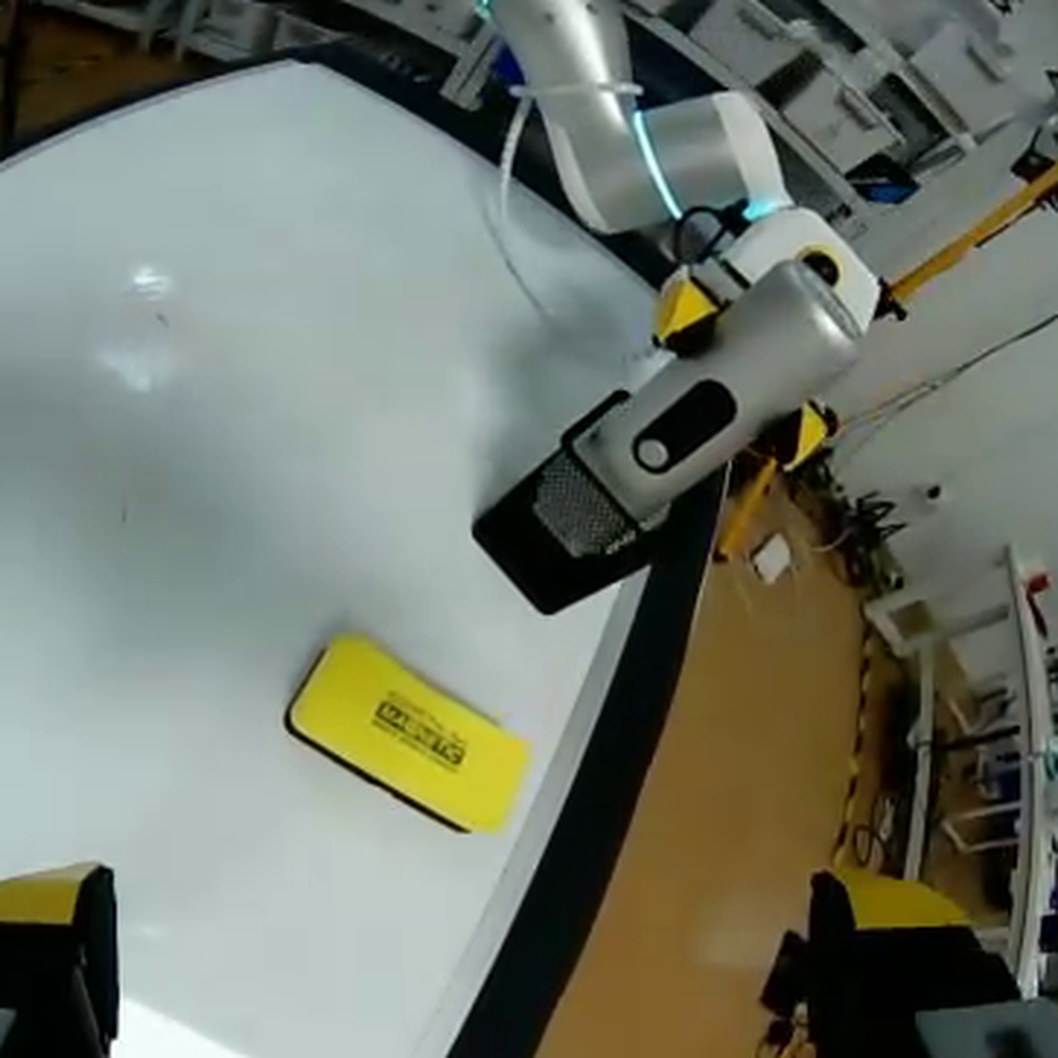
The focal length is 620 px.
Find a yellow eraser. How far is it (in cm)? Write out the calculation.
Pixel: (421, 744)
Opposite edges: (310, 673), (512, 800)
Size in the image = sqrt((512 - 310)^2 + (800 - 673)^2) = 239 px
Real size: about 11.1 cm
Distance = focal length * real size / size in the image = 620 * 11.1 / 239 = 28.8 cm
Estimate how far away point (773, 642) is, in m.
1.77
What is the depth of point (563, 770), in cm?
33.2
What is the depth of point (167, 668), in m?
0.25
